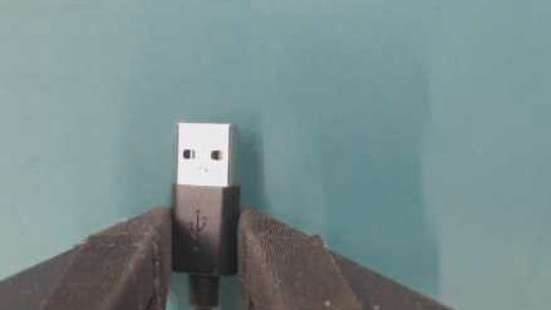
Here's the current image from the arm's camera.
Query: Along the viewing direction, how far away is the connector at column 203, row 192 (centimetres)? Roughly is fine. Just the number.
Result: 16
